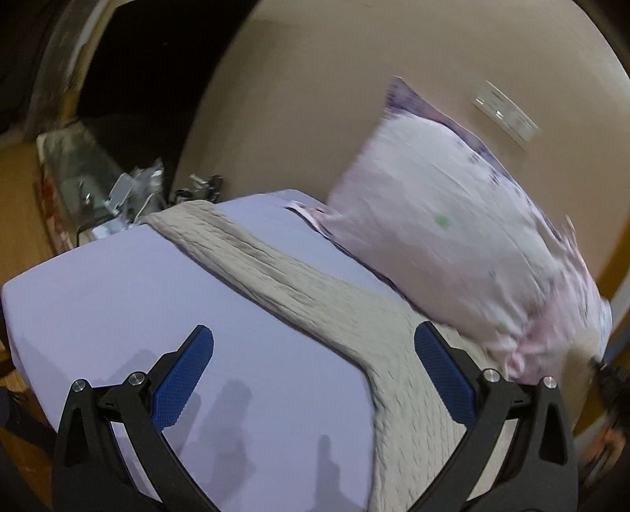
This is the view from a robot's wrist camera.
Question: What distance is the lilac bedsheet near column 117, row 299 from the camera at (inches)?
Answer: Roughly 5.5 in

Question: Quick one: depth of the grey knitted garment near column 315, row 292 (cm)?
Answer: Roughly 27.3 cm

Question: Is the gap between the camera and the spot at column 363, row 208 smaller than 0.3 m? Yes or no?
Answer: No

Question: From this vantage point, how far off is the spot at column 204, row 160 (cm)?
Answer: Roughly 66.9 cm

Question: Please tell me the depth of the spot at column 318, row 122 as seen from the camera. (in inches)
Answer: Roughly 20.9 in

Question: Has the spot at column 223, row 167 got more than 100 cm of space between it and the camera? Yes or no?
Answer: No

